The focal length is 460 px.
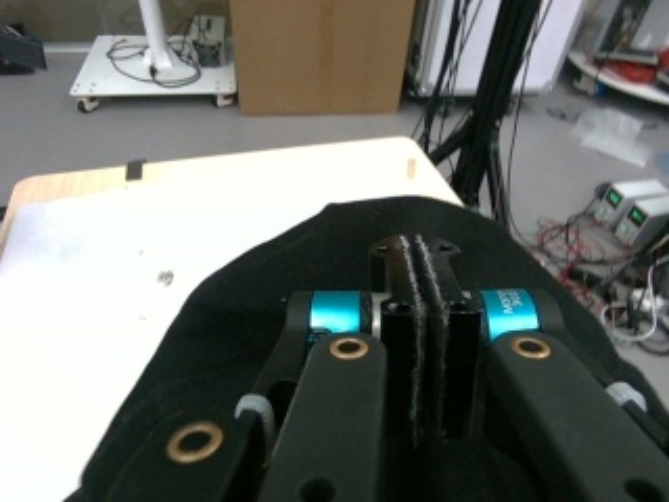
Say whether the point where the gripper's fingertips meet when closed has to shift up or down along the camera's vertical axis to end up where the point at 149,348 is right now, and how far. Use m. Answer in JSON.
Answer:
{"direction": "down", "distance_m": 0.086}

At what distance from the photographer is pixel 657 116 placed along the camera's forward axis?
7.754ft

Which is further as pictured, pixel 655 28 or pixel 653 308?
pixel 655 28

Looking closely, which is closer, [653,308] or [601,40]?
[653,308]

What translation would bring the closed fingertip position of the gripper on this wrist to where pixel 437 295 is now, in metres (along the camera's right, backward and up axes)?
(0.003, 0.026, -0.002)

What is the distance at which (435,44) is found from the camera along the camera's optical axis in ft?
6.475

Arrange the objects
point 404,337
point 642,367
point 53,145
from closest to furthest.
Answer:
point 404,337 < point 642,367 < point 53,145

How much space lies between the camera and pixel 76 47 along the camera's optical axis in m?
2.509

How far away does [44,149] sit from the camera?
1.866 metres

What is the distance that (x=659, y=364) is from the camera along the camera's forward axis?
1216mm

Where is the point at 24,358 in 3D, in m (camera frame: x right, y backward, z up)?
(-0.283, -0.433, -0.099)

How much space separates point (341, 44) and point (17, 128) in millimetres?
1405

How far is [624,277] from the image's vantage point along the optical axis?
55.98 inches

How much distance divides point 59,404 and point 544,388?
44.4 cm

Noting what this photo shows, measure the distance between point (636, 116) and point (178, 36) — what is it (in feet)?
8.030

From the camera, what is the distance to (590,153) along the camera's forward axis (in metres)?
2.042

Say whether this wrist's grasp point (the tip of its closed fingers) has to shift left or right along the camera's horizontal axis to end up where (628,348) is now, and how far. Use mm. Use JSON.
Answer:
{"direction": "right", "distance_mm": 830}

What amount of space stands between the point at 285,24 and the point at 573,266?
1.467 metres

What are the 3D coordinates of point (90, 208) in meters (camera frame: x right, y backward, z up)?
(-0.305, -0.589, 0.054)

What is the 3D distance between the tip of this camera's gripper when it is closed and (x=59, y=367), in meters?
0.422

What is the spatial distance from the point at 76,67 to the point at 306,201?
2.376 metres

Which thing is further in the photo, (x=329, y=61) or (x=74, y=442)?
(x=329, y=61)

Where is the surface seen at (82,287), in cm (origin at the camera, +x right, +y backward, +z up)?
(-26.5, -49.5, -3.9)

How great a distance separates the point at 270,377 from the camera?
7.2cm

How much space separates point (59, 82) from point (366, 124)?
151.3 centimetres

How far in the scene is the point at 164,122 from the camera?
2052 mm

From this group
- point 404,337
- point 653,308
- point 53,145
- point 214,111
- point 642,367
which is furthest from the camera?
point 214,111
